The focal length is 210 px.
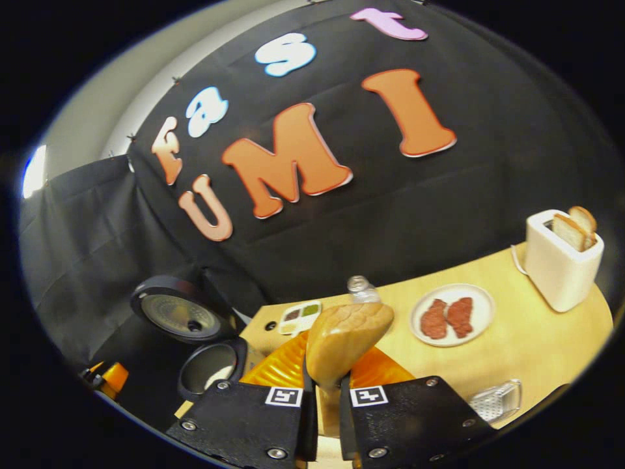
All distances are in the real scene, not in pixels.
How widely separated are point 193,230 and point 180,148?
501 mm

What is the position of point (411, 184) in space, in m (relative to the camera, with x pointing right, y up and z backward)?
(0.255, 0.150, -0.486)

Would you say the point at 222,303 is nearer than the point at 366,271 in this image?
No

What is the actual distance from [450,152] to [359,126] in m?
0.25

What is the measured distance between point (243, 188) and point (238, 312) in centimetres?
90.7

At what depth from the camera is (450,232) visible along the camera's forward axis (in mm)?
496

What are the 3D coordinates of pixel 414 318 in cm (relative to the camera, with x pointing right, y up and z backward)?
(25.8, -24.2, -45.0)

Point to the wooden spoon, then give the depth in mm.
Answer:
(343,342), 77 mm

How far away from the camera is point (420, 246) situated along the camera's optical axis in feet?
1.80

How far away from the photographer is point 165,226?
1044mm

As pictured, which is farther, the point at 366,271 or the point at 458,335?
the point at 366,271

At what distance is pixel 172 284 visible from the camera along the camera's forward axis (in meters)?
0.35

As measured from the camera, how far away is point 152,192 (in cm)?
95.5

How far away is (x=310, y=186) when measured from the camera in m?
0.59

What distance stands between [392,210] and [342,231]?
0.546 feet

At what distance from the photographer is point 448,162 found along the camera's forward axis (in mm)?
420

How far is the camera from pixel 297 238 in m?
0.70

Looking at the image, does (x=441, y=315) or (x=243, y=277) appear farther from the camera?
(x=243, y=277)
